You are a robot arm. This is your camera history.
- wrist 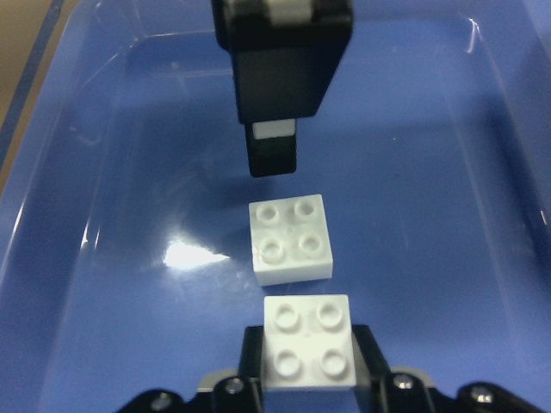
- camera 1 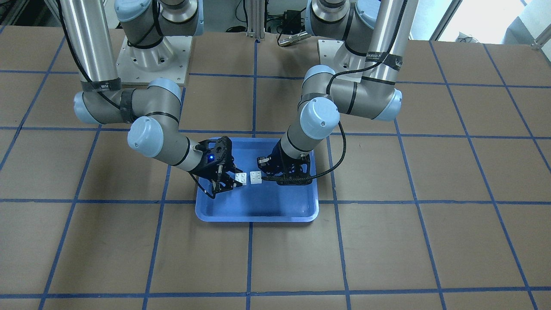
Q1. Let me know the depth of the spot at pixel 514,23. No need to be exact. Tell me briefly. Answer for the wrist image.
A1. It's about 0.21 m away.

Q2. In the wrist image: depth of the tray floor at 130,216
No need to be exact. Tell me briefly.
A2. It's about 0.20 m away.

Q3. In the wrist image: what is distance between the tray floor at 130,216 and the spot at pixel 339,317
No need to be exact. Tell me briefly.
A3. I get 0.12 m.

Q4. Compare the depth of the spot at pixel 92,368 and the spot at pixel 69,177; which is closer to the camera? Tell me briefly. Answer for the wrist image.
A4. The spot at pixel 92,368.

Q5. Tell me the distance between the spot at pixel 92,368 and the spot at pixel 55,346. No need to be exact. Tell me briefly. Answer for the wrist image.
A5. My estimate is 0.02 m.

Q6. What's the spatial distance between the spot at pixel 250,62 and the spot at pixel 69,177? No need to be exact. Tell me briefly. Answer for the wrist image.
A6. About 0.14 m apart.

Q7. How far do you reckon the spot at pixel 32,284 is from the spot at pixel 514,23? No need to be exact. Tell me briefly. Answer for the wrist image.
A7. Around 0.27 m.

